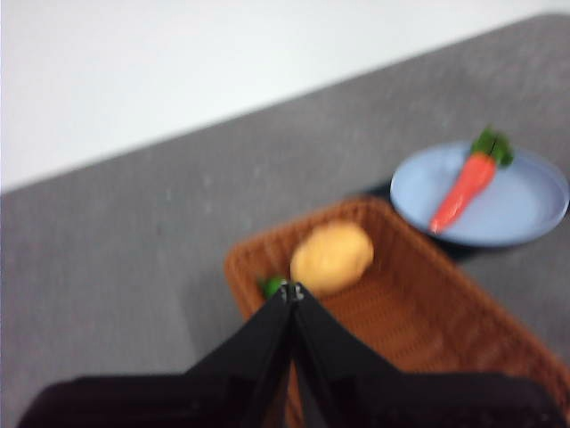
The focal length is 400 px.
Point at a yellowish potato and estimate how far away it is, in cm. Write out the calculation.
Pixel: (331, 260)
Opposite edges: (309, 236), (356, 280)
Apparent span = √((356 − 309)² + (280 − 236)²) = 64 px
Real span ≈ 6.5 cm
Depth = focal length × real span / apparent span = 400 × 6.5 / 64 = 40.6 cm
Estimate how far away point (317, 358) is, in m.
0.09
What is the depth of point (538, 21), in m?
0.93
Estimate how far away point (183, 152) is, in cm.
72.6
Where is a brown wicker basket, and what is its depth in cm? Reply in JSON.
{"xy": [414, 307], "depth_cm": 40.6}
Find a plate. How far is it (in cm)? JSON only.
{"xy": [523, 204], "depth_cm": 50.4}
